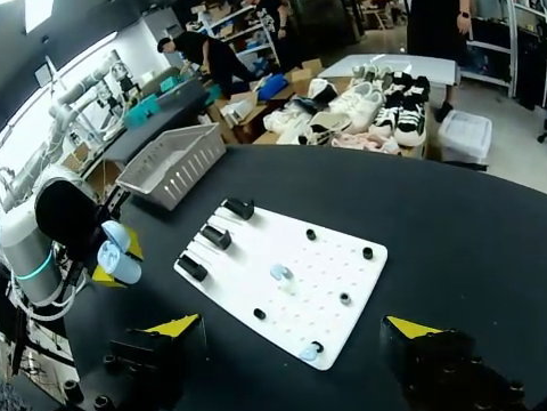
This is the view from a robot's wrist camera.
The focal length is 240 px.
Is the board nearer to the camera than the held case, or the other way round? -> The held case.
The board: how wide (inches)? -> About 6.3 in.
